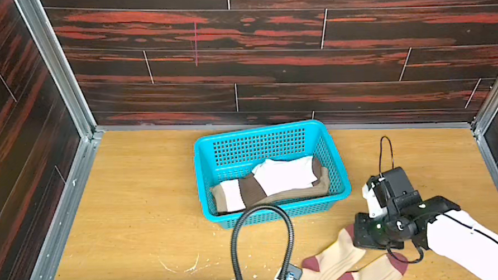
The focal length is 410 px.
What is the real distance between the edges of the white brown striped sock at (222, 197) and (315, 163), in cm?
24.9
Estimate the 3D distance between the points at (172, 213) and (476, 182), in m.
0.831
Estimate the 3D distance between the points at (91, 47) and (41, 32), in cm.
11.3
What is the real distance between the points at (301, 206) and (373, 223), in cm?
21.8
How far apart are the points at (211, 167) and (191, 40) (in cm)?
33.1
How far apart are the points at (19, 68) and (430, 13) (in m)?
0.957
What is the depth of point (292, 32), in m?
0.997
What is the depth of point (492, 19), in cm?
97.9
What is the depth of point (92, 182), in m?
1.107
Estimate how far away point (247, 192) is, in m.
1.016
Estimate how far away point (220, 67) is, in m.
1.064
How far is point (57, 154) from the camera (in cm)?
111.1
